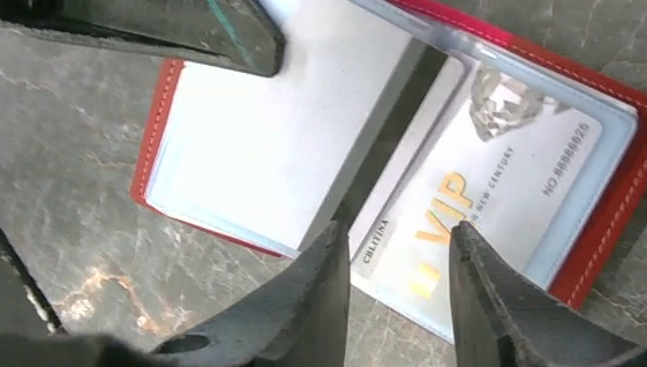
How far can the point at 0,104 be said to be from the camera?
416 millimetres

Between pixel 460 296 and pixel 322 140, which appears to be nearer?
pixel 460 296

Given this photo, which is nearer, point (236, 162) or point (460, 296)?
point (460, 296)

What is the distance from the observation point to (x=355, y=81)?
177 mm

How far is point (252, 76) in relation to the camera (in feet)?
0.605

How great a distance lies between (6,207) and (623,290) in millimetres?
365

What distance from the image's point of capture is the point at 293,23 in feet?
0.574

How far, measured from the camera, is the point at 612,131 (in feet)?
0.527

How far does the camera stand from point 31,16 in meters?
0.183

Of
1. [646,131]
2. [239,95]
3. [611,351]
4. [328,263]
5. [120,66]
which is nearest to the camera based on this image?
[611,351]

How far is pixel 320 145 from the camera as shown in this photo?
189 mm

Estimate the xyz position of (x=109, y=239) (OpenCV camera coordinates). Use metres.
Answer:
(-0.113, 0.030, 0.332)

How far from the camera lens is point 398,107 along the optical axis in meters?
0.178

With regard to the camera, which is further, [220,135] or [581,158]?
[220,135]

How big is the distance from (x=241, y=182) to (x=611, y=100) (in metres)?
0.120

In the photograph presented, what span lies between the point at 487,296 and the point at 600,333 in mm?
22

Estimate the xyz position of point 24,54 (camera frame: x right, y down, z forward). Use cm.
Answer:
(-19.3, -8.5, 40.7)

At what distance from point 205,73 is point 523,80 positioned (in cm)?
9.8

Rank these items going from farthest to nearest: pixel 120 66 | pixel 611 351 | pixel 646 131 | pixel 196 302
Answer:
1. pixel 120 66
2. pixel 196 302
3. pixel 646 131
4. pixel 611 351

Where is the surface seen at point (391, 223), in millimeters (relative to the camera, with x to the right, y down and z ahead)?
(23, 13, 193)

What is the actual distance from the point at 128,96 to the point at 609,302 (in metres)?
0.270

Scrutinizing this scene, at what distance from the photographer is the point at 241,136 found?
19.3cm

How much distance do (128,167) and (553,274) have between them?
0.775ft
